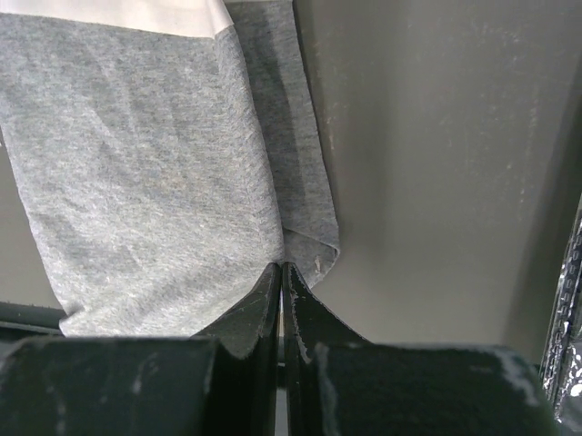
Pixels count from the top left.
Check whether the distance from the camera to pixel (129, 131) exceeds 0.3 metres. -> No
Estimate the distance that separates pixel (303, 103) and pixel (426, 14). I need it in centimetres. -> 5.1 centimetres
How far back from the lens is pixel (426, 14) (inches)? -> 4.5 inches
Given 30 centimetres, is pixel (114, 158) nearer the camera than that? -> Yes
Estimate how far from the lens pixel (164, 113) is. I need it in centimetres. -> 15.4 centimetres
